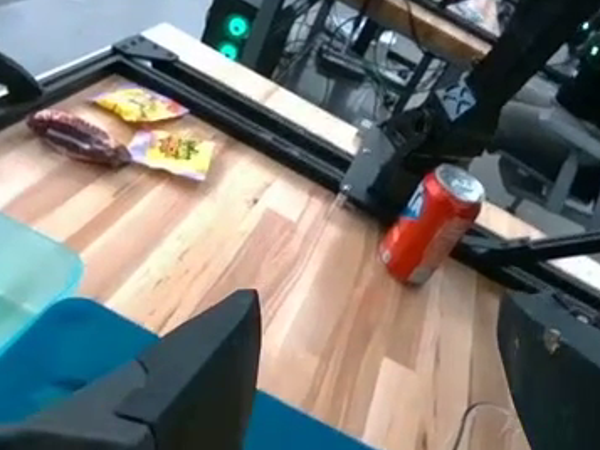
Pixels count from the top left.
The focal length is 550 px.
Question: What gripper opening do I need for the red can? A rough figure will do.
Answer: About 0.06 m.

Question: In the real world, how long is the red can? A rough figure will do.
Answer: About 0.13 m.

